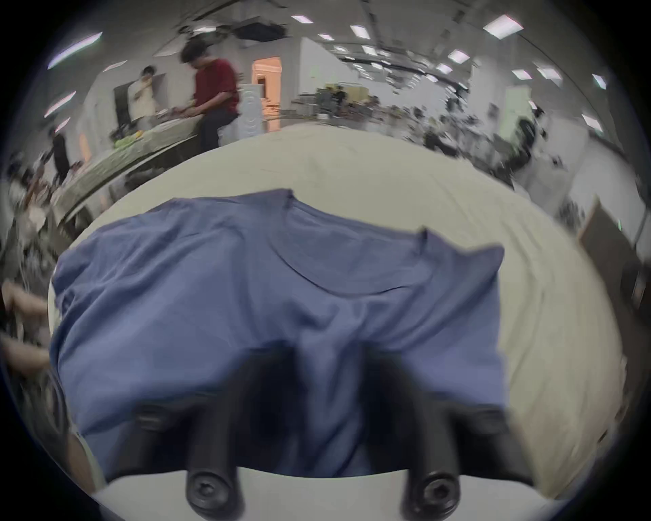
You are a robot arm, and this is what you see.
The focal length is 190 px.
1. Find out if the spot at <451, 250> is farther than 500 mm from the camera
no
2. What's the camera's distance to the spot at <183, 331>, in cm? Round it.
The spot at <183, 331> sits about 10 cm away.
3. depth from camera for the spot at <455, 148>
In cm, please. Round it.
Roughly 269 cm from the viewpoint.
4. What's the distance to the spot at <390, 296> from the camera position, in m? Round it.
Roughly 0.15 m from the viewpoint.
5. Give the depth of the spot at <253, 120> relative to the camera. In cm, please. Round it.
Close to 193 cm.
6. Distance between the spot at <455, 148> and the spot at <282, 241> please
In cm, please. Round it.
I'd say 414 cm.
